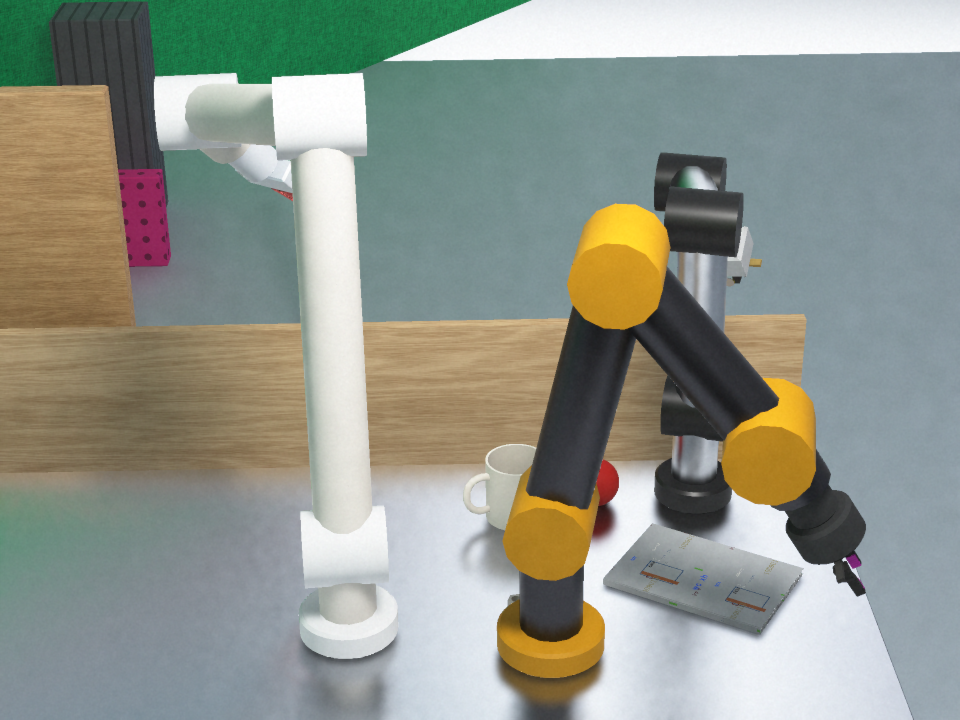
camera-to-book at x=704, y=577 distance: 7.1 feet
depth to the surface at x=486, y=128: 19.0 feet
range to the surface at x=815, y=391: 13.5 feet
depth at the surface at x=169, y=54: 18.2 feet
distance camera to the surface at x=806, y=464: 5.9 feet
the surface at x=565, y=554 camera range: 6.3 feet
